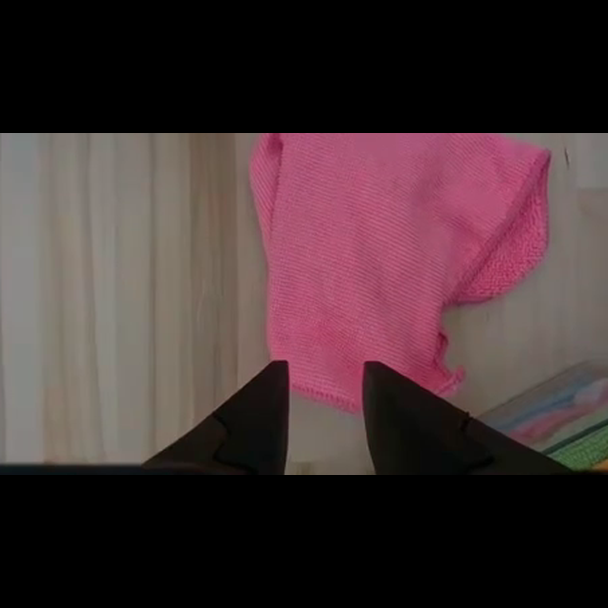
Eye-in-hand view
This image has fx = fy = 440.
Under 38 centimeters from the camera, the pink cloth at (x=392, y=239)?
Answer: yes
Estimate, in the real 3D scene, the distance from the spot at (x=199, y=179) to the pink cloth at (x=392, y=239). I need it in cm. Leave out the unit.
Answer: 12.0
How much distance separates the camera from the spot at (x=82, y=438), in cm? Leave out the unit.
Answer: 24.9
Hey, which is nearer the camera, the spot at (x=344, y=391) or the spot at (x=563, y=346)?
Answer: spot at (x=344, y=391)
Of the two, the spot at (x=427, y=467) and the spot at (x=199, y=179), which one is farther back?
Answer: spot at (x=199, y=179)
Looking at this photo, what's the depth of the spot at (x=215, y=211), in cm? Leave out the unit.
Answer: 25.6
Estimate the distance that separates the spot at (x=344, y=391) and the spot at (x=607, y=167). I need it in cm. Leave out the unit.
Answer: 20.9
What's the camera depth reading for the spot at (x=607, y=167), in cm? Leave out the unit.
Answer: 26.0
